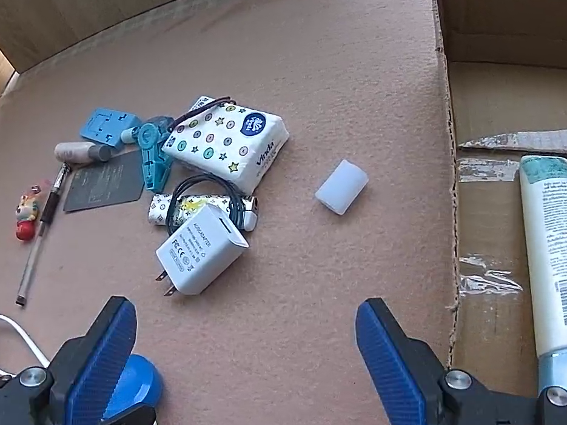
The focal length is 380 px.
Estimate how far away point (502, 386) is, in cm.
13.7
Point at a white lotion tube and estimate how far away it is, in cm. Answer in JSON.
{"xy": [557, 291], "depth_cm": 11.9}
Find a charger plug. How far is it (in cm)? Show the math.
Location: (207, 244)
Opposite edges: (175, 231), (217, 276)
Apparent size = √((217 - 175)² + (276 - 231)²) = 62 px
Actual size ≈ 3.7 cm
Depth = focal length × actual size / apparent size = 380 × 3.7 / 62 = 22.7 cm
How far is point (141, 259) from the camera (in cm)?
26.4
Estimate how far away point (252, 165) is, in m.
0.235
